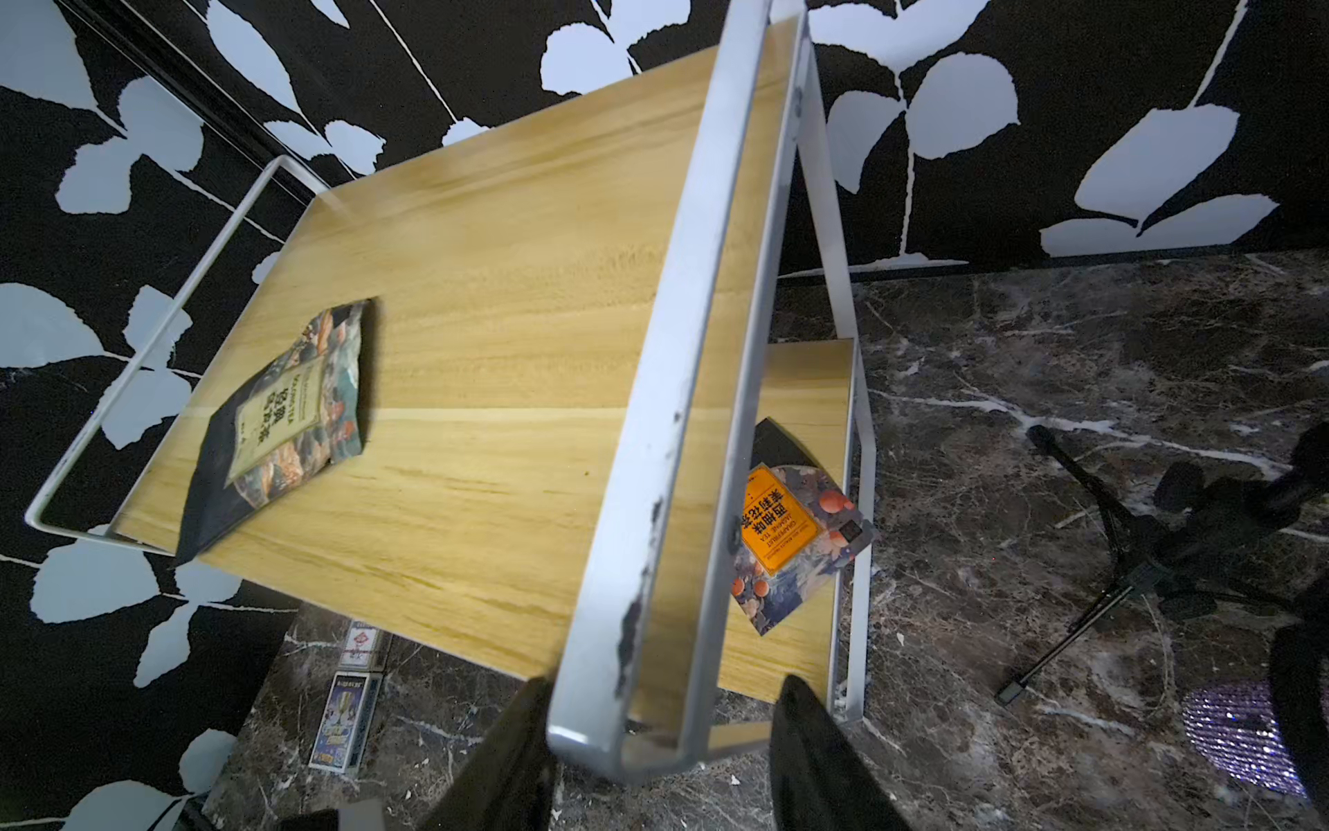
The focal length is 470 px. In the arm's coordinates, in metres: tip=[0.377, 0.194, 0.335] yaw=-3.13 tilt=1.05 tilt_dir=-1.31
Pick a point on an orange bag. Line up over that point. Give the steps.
Orange bag: at (780, 528)
Where the gripper would land: (661, 692)
Gap right in the image ≈ 0.005 m
Gap up in the image ≈ 0.079 m
Image right, in the arm's axes = (cos(yaw), sin(yaw)) = (cos(-3.13), sin(-3.13)) = (-1.000, -0.012)
Image up, in the arm's axes = (-sin(yaw), cos(yaw)) = (0.012, -1.000)
Move = gap right · image right + gap up · image up = 0.005 · (-1.000, -0.012) + 0.079 · (0.012, -1.000) = (-0.004, -0.079) m
New position = tip + move = (0.377, 0.194) + (-0.004, -0.079) = (0.373, 0.115) m
Distance to move = √((-0.004)² + (-0.079)²) = 0.079 m
Lined up already (within 0.02 m)? 0.079 ≥ 0.02, so no
